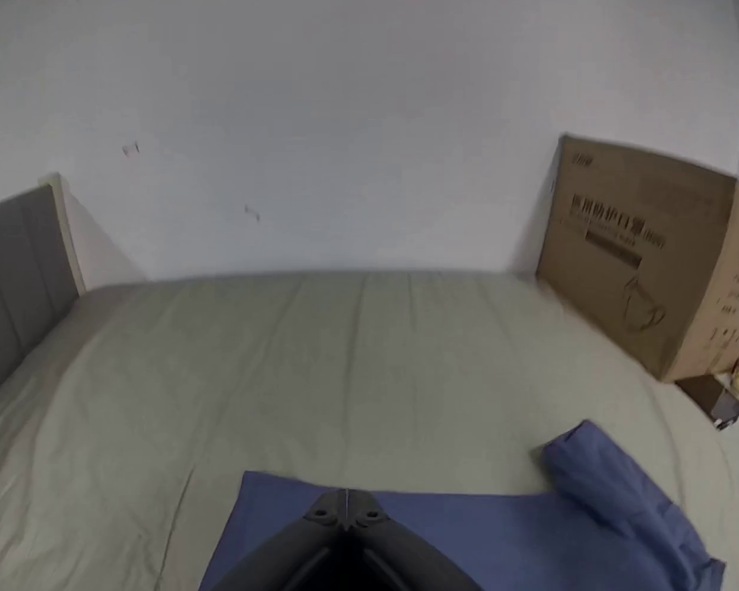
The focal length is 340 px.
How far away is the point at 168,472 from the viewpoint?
32.4 cm

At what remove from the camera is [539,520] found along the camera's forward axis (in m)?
0.30

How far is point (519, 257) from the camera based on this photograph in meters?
1.08

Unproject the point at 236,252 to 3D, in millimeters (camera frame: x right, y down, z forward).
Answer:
(-372, -130, 907)

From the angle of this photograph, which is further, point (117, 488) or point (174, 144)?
point (174, 144)

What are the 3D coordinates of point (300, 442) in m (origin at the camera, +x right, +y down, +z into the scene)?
(-0.088, 0.186, 0.396)

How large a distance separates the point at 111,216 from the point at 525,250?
1293mm

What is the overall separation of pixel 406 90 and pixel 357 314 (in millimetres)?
611

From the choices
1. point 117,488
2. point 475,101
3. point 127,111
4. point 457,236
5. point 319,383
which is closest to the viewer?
point 117,488

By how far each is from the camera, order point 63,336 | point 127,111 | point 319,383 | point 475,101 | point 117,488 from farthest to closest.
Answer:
point 475,101 > point 127,111 > point 63,336 > point 319,383 > point 117,488

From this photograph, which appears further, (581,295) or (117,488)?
(581,295)

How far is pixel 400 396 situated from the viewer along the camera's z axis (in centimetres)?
49.1

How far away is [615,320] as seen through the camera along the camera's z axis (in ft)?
2.44

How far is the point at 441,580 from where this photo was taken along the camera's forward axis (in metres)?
0.05

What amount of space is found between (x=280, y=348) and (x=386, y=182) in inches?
21.90

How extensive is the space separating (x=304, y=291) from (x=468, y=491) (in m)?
0.59

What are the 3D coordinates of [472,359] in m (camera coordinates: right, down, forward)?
(0.191, 0.114, 0.595)

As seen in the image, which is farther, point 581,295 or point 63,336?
point 581,295

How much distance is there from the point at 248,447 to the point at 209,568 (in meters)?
0.17

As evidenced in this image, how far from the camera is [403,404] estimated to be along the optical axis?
47.7cm

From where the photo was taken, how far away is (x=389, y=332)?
2.160ft

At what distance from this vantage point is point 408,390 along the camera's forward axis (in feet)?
1.65

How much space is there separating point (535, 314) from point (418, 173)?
0.49 meters
